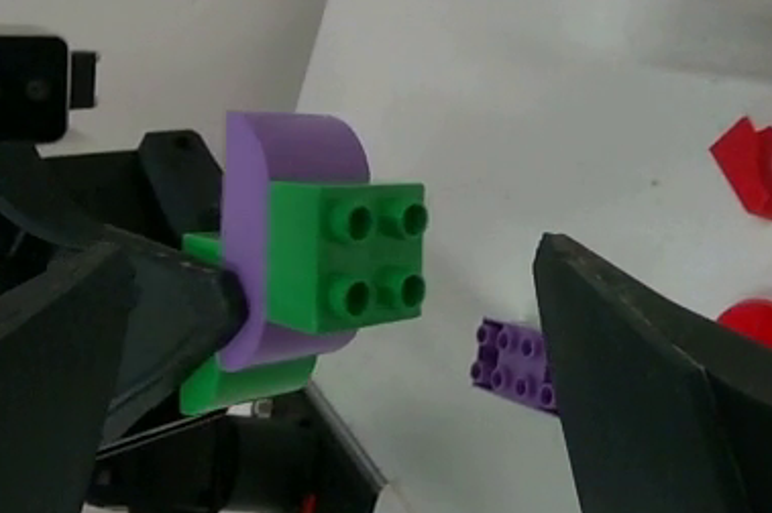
[request] Taking horizontal pixel position as a number rising toward the right, does the purple brick located at (512, 369) score lower than the small green brick located at (345, 245)?
[reply] No
[request] Tracing a straight line with your finger from the purple brick located at (512, 369) toward the small green brick located at (345, 245), do you move left or right?
[reply] Left
[request] If fog creeps into the image from the top edge, which of the purple brick located at (512, 369) or the small green brick located at (345, 245) is swallowed first?
[reply] The small green brick
[request] If the small green brick located at (345, 245) were picked up and set down right beside the purple brick located at (512, 369), would it have moved mostly toward the camera or away from the camera?
[reply] Away from the camera
